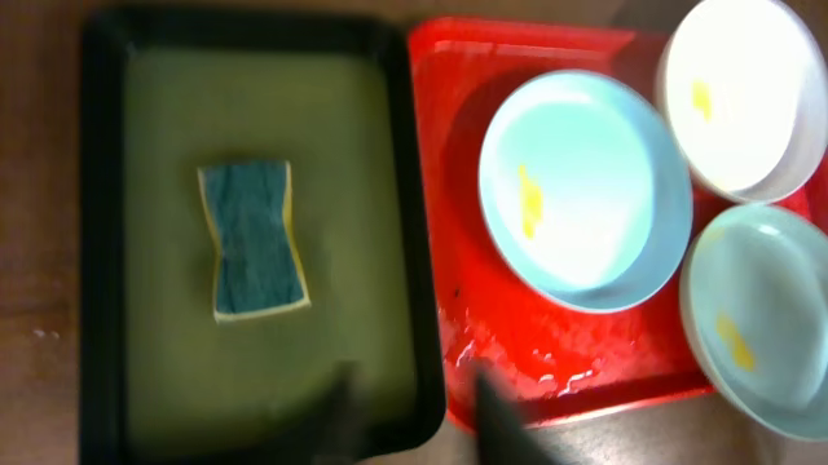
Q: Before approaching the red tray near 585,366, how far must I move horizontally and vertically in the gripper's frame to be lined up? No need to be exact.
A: Shift 13 centimeters right and 16 centimeters down.
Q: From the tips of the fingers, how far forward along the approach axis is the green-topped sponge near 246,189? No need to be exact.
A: Around 16 centimeters forward.
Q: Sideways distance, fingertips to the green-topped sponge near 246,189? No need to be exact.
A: That's 10 centimeters left.
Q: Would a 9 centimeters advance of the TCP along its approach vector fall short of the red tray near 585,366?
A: Yes
